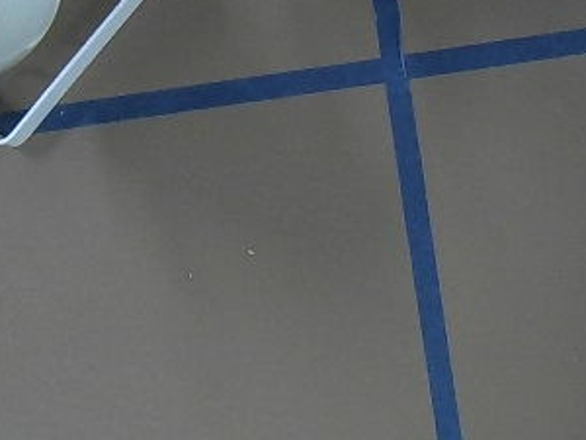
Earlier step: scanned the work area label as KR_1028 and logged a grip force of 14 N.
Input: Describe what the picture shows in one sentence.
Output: A plain grayish-brown surface is crossed by two strips of blue tape, with a couple of tiny pale specks on it and part of a white object at the upper left.
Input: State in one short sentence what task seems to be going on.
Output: The camera seems to be looking over a flat surface marked off with tape, but no clear task can be made out.
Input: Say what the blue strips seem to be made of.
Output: Adhesive tape
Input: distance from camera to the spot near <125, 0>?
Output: Along the camera's viewing axis, the spot near <125, 0> is 364 mm out.
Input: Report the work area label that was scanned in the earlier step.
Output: KR_1028
